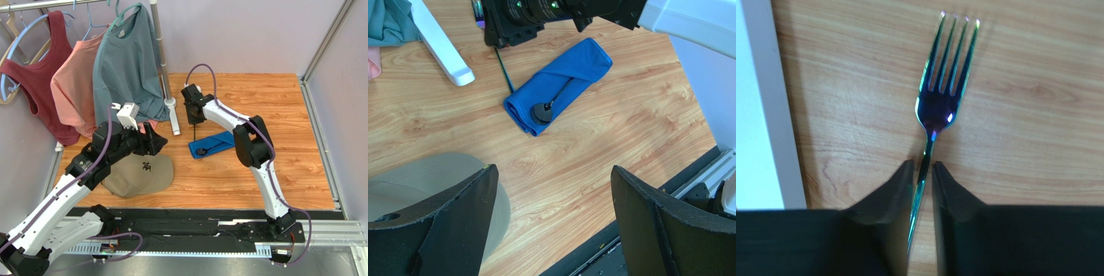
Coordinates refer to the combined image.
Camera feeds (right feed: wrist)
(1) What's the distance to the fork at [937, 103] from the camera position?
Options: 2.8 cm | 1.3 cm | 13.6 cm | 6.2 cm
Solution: 13.6 cm
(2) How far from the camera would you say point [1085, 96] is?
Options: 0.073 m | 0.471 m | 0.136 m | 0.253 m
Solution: 0.136 m
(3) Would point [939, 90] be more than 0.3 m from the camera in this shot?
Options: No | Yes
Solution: No
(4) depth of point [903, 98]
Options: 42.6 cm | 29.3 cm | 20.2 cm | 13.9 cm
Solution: 13.9 cm
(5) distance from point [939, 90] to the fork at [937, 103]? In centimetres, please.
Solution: 0.7 cm.
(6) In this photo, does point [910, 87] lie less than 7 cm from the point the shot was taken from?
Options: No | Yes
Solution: No
